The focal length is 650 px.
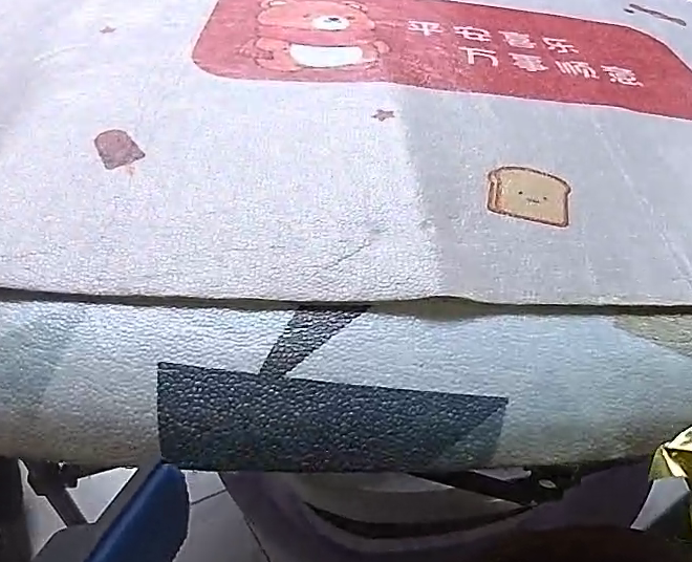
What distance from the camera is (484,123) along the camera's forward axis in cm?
34.5

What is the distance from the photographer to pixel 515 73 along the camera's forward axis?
1.318 feet

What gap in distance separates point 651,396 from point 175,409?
0.17 m

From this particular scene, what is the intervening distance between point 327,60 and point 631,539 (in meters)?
0.35

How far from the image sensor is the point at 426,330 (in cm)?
23.3

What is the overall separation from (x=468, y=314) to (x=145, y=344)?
119 mm

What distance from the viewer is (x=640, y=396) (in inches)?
8.57

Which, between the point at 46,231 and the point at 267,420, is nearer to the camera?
the point at 267,420

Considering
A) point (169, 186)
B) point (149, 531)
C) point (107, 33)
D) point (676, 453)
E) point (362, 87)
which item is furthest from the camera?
point (107, 33)

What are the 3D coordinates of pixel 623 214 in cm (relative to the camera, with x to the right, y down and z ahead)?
(13.4, -3.3, 29.1)

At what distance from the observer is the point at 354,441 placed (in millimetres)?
206

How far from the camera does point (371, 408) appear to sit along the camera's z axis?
21.1cm

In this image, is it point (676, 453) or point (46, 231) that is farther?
point (46, 231)

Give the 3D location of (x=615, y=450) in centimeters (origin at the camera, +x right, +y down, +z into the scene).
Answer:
(9.5, 6.1, 21.0)

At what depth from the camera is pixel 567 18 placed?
507 mm

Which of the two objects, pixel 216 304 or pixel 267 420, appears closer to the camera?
pixel 267 420

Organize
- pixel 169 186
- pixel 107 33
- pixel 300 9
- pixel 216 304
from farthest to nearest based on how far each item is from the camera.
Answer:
pixel 300 9 → pixel 107 33 → pixel 169 186 → pixel 216 304

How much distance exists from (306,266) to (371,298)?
3.0 cm

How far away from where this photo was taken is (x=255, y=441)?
20.4 centimetres

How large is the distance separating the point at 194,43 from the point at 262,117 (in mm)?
112

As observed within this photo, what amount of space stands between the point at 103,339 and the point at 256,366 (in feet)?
0.19

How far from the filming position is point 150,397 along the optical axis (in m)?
0.21

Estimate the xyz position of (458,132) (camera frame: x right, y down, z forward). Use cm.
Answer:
(5.9, -7.9, 33.4)
